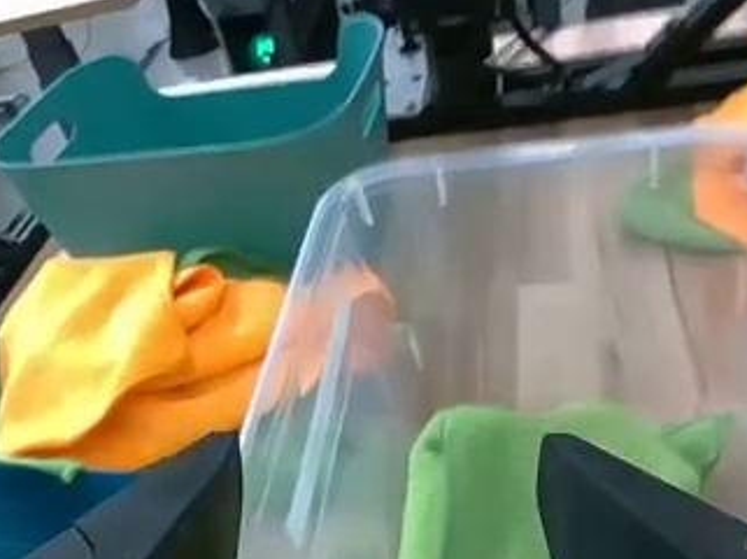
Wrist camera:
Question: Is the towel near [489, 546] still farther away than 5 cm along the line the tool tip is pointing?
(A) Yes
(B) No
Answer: (A)

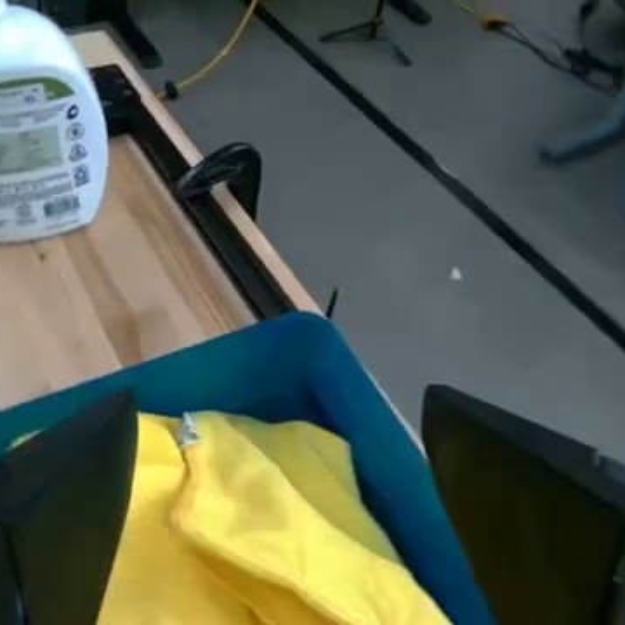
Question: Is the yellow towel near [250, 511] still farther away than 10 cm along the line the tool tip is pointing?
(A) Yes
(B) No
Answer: (B)

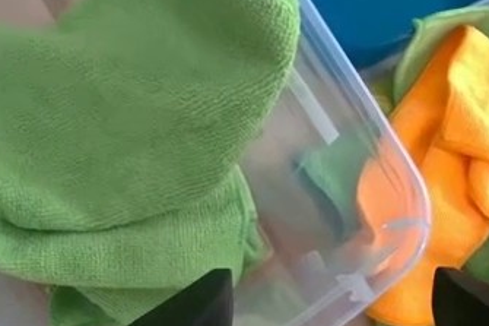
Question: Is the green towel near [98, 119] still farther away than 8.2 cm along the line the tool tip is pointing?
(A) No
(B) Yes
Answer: (B)

